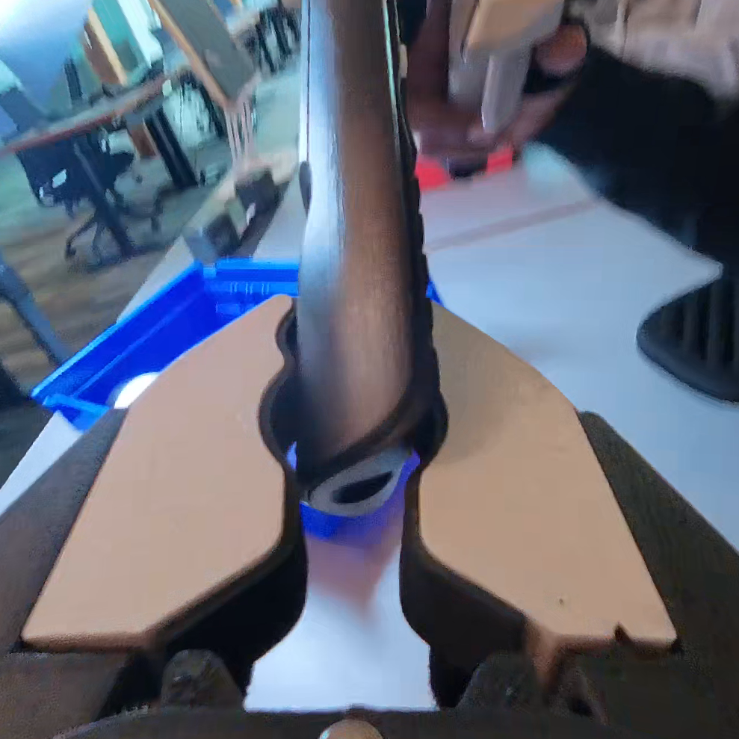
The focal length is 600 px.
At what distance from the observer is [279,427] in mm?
100

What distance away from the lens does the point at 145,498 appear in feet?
0.258

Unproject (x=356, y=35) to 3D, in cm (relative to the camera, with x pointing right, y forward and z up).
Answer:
(-0.3, 11.8, 6.8)

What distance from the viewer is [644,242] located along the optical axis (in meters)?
0.591

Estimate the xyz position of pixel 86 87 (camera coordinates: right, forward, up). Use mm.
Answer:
(-2303, 4727, 2303)

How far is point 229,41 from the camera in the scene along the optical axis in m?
1.177

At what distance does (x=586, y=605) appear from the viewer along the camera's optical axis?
0.223 ft

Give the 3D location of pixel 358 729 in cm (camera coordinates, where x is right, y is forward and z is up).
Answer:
(-0.1, 5.3, -3.1)

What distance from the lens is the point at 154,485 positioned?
3.16 inches

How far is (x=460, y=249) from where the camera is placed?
698 mm

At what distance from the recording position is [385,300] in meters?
0.095

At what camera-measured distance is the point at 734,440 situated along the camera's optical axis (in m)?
0.385
